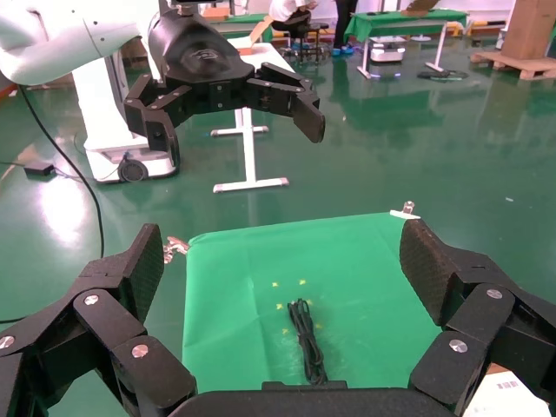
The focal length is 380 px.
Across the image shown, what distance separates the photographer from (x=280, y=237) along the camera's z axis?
94.8cm

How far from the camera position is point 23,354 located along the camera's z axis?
0.080 m

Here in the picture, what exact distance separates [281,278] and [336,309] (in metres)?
0.139

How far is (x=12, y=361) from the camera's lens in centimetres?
7.7

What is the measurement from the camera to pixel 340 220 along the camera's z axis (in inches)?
39.87

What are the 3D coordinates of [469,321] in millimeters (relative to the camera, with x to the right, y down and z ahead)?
(45, 27, 91)

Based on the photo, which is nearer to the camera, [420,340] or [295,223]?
[420,340]

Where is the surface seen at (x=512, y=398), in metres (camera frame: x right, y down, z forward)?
(0.360, 0.292, 0.595)

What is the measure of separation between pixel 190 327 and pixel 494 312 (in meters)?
0.686

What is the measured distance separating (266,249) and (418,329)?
37.1 cm

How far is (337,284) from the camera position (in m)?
0.813

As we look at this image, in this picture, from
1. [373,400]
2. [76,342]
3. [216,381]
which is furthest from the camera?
[216,381]

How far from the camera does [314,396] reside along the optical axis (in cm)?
6.8

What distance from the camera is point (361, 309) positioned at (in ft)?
2.474

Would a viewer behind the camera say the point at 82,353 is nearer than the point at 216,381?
Yes

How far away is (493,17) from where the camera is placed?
4.218 metres

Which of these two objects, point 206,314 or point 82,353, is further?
point 206,314

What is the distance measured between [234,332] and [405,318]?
32.7cm

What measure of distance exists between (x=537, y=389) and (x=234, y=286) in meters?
0.734

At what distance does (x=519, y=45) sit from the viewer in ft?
10.219

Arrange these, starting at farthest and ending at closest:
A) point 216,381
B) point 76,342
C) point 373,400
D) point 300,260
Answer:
point 300,260, point 216,381, point 76,342, point 373,400

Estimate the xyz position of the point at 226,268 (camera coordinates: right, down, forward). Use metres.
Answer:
(-0.118, 0.136, 0.851)
